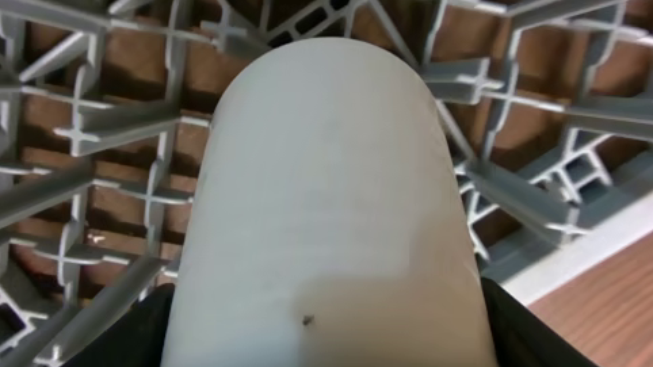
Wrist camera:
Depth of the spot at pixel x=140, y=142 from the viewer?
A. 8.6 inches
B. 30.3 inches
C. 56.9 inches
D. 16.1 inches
A. 8.6 inches
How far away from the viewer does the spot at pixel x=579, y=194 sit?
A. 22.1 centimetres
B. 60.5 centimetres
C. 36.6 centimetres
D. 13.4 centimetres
A. 22.1 centimetres
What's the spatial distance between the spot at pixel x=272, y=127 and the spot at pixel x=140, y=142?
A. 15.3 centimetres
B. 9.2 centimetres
A. 15.3 centimetres
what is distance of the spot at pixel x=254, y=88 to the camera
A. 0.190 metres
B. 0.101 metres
B. 0.101 metres
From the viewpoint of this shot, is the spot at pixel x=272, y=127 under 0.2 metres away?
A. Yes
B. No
A. Yes
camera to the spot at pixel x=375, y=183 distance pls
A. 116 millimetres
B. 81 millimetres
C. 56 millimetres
B. 81 millimetres
